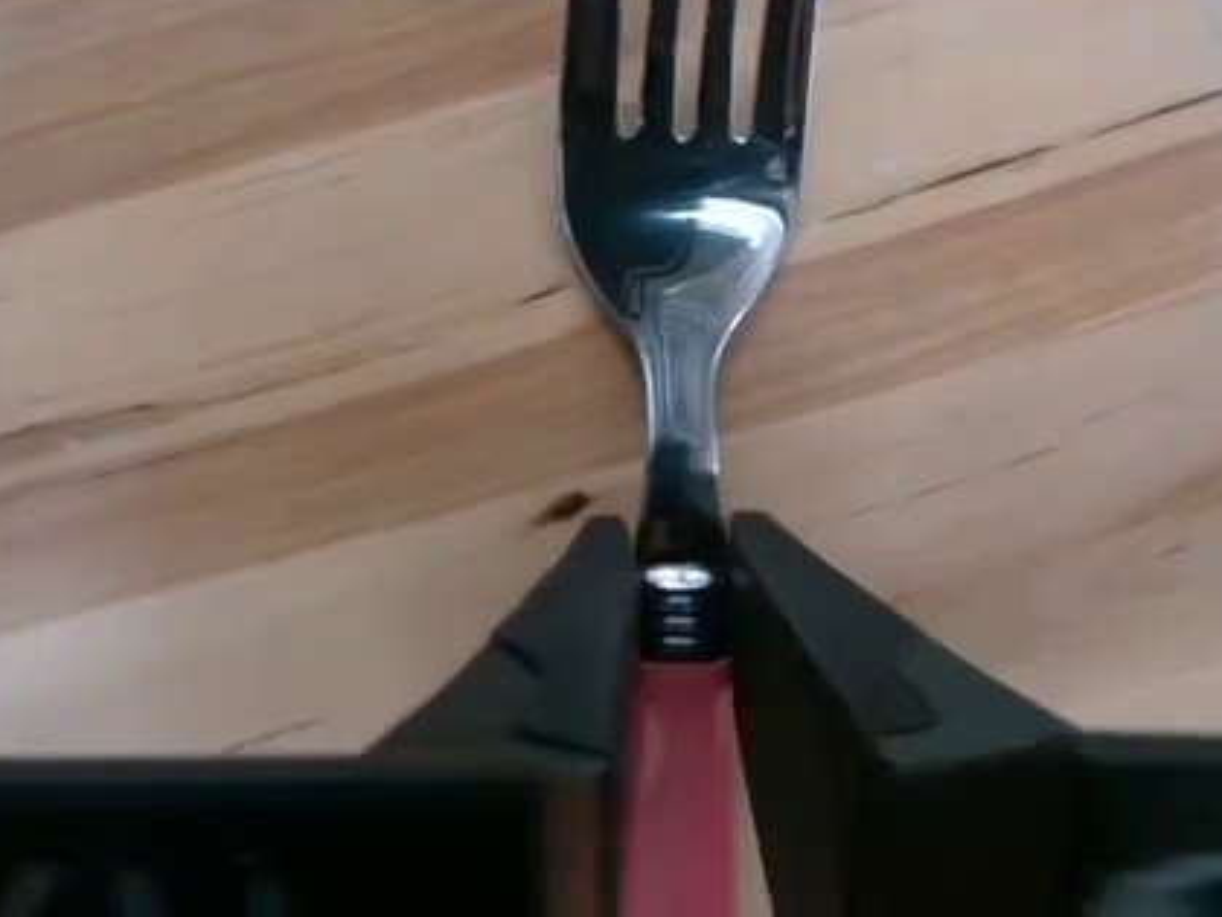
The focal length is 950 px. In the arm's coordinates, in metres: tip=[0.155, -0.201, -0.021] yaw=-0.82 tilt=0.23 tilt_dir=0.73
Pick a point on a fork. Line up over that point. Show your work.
Fork: at (693, 190)
Where the gripper would land: (677, 557)
Error right in the image ≈ 0.001 m
Error up in the image ≈ 0.042 m
Image right, in the arm's axes = (cos(yaw), sin(yaw)) = (cos(-0.82), sin(-0.82)) = (0.682, -0.731)
Image up, in the arm's axes = (-sin(yaw), cos(yaw)) = (0.731, 0.682)
Move = error right * image right + error up * image up = 0.001 * (0.682, -0.731) + 0.042 * (0.731, 0.682) = (0.031, 0.028) m
Goal = tip + move = (0.155, -0.201) + (0.031, 0.028) = (0.186, -0.173) m
Distance to move = sqrt(0.031^2 + 0.028^2) = 0.042 m
Already lined up (within 0.02 m)? 0.042 >= 0.02, so no
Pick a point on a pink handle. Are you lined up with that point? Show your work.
Pink handle: at (682, 778)
Where the gripper would land: (677, 557)
Error right in the image ≈ 0.000 m
Error up in the image ≈ -0.019 m
Image right, in the arm's axes = (cos(yaw), sin(yaw)) = (cos(-0.82), sin(-0.82)) = (0.682, -0.731)
Image up, in the arm's axes = (-sin(yaw), cos(yaw)) = (0.731, 0.682)
Move = error right * image right + error up * image up = 0.000 * (0.682, -0.731) + (-0.019) * (0.731, 0.682) = (-0.014, -0.013) m
Goal = tip + move = (0.155, -0.201) + (-0.014, -0.013) = (0.141, -0.214) m
Distance to move = sqrt((-0.014)^2 + (-0.013)^2) = 0.019 m
Lined up (within 0.02 m)? 0.019 < 0.02, so yes
